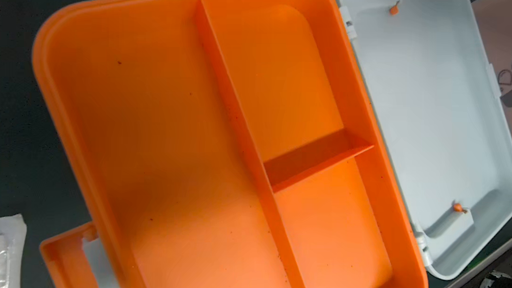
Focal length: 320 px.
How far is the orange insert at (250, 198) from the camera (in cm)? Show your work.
Real span: about 18.4 cm
Edges: (47, 265), (385, 154)
Apparent span = sqrt((385 - 47)^2 + (265 - 154)^2) = 356 px
Depth = focal length * real span / apparent span = 320 * 18.4 / 356 = 16.5 cm
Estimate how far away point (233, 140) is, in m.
0.177
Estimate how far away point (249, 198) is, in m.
0.179
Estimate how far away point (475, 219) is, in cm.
26.7
